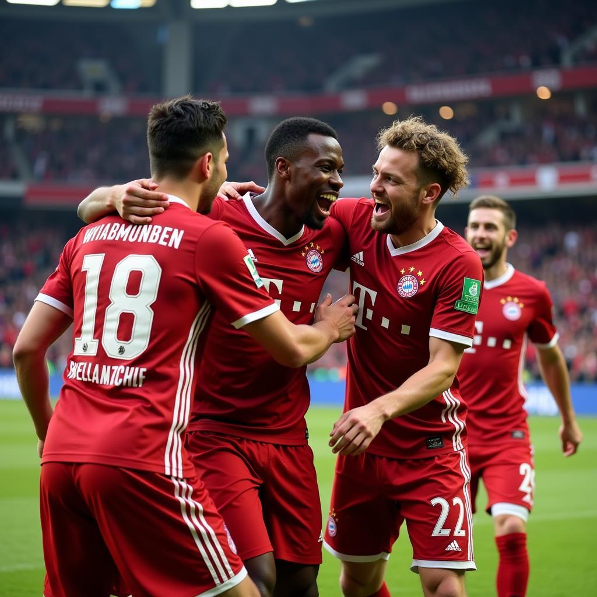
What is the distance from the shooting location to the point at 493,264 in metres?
6.68

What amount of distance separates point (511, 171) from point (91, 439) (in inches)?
1156

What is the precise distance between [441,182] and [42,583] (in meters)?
3.97

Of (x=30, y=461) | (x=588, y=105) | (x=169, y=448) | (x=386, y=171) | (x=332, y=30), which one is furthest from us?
(x=332, y=30)

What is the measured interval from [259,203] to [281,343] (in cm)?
124

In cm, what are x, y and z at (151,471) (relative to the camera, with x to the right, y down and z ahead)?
(-51, 60, 301)

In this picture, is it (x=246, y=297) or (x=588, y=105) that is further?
(x=588, y=105)

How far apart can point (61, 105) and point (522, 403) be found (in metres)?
34.5

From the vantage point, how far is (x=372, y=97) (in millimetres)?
35188

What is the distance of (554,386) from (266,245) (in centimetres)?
313

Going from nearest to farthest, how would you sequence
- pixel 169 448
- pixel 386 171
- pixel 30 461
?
1. pixel 169 448
2. pixel 386 171
3. pixel 30 461

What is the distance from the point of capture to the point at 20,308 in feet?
103

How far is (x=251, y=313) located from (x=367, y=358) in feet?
4.36

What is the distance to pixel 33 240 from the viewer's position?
35531 mm

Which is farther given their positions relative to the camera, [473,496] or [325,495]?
[325,495]

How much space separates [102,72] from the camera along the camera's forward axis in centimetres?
3953

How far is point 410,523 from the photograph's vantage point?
13.8 feet

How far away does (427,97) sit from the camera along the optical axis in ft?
112

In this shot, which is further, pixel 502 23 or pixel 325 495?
pixel 502 23

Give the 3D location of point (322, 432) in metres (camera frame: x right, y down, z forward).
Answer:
(0.44, 2.44, 15.71)

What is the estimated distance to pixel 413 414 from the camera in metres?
4.34

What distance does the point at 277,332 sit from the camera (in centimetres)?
330

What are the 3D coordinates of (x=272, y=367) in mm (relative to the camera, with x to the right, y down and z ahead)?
(-122, 325, 4078)
